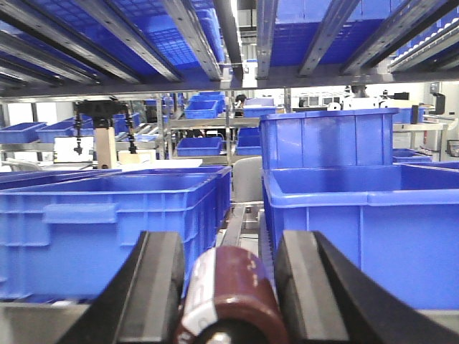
Looking at the large blue bin at <348, 137>, how wide is it in inches?
Answer:
5.3 inches or so.
What's the span of the large blue bin at <348, 137> along its longest direction in inches?
Answer:
Roughly 12.4 inches at its longest.
